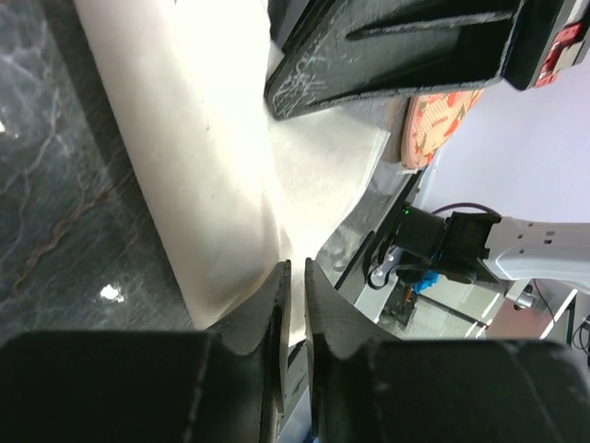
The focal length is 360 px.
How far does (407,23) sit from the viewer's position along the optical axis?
112 mm

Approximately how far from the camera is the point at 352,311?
0.310 ft

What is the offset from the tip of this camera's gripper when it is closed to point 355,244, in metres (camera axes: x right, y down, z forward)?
(0.059, 0.003, 0.228)

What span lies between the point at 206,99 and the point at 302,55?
44 mm

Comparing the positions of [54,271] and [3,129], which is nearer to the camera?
[3,129]

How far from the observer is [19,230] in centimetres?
7.6

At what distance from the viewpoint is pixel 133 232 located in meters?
0.10

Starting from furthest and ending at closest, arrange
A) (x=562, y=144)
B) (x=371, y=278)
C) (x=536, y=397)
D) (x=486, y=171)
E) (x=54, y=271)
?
(x=486, y=171), (x=562, y=144), (x=371, y=278), (x=54, y=271), (x=536, y=397)

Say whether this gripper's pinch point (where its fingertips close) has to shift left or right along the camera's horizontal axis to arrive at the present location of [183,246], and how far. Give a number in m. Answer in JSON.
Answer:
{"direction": "left", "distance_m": 0.031}

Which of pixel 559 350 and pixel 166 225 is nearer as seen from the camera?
pixel 559 350

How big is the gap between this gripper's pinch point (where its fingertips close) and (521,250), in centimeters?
34.5

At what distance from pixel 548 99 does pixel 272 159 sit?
639mm

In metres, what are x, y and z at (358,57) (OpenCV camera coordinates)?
(0.019, -0.055, 0.120)

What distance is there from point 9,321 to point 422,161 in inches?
15.28

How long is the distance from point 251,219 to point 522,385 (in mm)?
95

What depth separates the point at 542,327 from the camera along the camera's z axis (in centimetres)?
95.4

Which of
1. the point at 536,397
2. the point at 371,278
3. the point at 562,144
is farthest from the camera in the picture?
the point at 562,144

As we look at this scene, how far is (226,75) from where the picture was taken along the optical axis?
91 mm

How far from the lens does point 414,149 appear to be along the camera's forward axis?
370mm

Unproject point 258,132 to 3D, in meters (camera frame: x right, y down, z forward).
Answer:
(-0.013, -0.029, 0.116)

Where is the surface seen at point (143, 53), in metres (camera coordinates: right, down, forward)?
(-0.031, -0.033, 0.070)

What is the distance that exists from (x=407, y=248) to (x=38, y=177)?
47.2cm

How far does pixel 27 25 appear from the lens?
63 mm

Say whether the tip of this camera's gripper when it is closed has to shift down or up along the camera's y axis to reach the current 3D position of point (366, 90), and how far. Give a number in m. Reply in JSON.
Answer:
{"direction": "up", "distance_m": 0.066}

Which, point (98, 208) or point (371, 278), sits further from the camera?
point (371, 278)

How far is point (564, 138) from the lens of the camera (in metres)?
0.61

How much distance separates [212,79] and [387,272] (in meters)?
0.47
